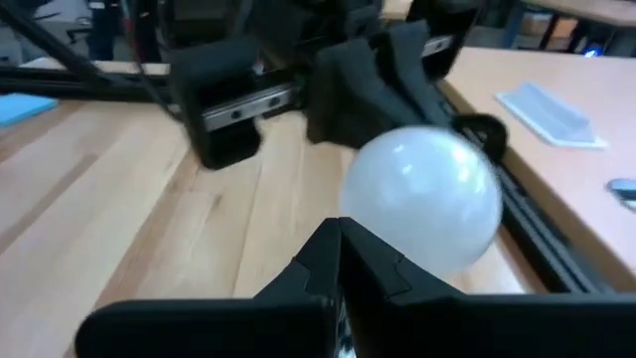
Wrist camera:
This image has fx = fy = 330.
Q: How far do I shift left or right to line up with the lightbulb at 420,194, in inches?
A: Close to 1.1 inches to the right.
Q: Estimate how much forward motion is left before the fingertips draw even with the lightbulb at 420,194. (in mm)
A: 12 millimeters or so.
